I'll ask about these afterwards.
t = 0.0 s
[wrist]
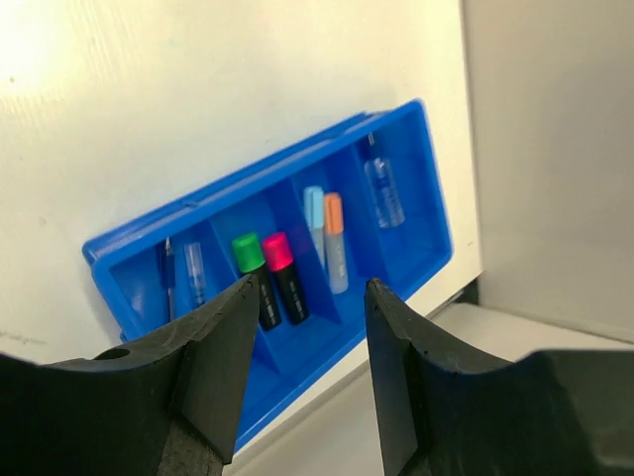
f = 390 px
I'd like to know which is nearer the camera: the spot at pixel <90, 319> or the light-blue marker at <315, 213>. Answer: spot at pixel <90, 319>
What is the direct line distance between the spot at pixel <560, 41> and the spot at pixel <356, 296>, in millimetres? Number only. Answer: 411
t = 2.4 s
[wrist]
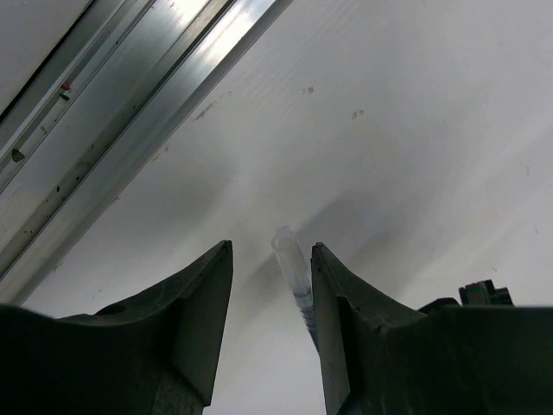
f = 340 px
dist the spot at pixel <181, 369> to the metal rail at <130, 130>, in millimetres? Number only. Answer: 150
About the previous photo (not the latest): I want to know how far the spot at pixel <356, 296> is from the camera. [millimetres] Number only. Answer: 458
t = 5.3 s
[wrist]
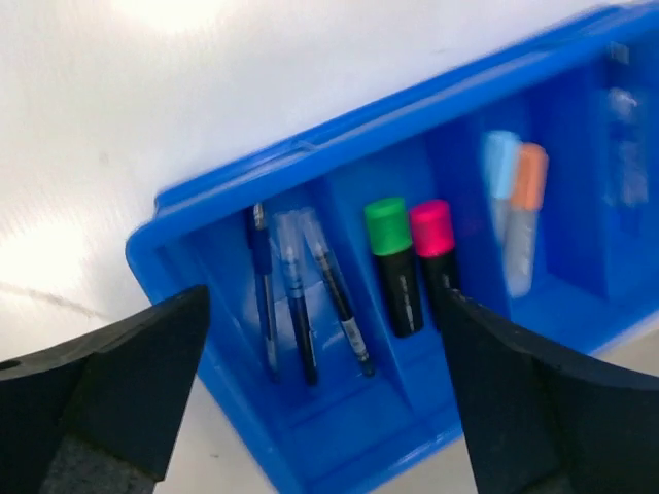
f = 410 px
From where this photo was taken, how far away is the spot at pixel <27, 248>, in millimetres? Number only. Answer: 215
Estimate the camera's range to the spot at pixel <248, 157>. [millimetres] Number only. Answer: 234
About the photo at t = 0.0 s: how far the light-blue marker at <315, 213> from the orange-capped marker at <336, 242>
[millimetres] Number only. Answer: 47
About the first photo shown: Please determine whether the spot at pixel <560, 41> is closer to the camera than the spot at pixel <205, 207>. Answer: No.
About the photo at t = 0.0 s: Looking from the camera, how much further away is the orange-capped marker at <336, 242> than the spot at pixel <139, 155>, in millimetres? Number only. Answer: 120
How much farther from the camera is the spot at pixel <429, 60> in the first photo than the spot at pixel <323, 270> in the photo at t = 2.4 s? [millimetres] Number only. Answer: 425
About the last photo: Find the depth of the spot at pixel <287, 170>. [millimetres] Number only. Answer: 161
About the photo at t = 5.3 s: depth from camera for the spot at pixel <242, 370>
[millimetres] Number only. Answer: 222
